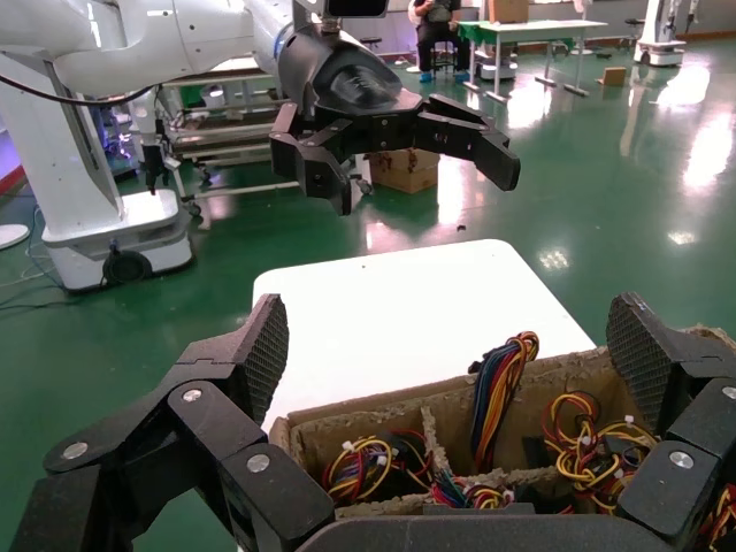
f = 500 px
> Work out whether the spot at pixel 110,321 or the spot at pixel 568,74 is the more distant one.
spot at pixel 568,74
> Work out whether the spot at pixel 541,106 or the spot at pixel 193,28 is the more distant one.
spot at pixel 541,106
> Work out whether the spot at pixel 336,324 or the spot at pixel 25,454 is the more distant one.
spot at pixel 25,454
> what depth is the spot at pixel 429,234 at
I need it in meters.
2.76
